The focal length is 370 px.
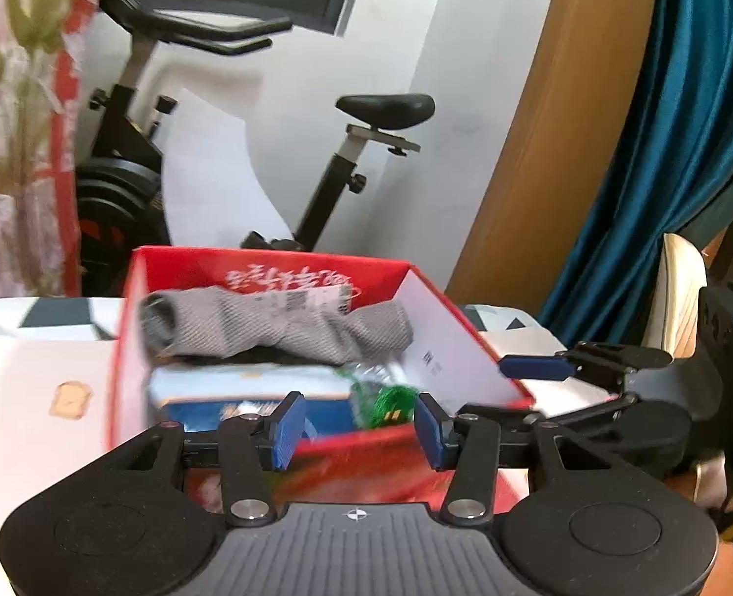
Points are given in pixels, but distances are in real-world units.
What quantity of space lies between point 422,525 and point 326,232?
128.9cm

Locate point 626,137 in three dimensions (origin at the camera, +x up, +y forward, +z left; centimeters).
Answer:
(43.9, 73.7, -70.1)

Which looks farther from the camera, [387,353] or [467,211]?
[467,211]

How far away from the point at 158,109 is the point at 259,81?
1.275 ft

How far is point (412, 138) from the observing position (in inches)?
41.80

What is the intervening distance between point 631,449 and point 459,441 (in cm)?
10.4

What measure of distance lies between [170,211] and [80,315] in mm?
419

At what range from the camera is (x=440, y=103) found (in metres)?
0.94

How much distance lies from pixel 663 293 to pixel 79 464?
2.862 feet

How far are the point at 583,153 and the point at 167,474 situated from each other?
0.93 meters

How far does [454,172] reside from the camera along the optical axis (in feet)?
2.91

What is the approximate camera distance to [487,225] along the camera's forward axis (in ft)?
2.51

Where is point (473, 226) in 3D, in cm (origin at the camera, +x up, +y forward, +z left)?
(16.6, 81.1, -24.5)

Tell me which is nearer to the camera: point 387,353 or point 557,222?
point 387,353

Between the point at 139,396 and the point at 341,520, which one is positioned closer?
the point at 341,520

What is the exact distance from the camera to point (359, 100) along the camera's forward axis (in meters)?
0.80

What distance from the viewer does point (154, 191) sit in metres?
0.73

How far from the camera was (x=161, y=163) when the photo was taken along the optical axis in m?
0.72

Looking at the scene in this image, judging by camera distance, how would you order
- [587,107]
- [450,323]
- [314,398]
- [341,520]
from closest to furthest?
[341,520] < [314,398] < [450,323] < [587,107]

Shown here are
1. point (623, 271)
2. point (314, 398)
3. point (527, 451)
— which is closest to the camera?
point (527, 451)

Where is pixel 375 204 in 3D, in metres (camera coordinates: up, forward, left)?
(0.330, 1.273, -0.033)

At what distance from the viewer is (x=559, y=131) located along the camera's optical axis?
0.66 meters

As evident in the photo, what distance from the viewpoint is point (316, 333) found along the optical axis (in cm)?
37.5
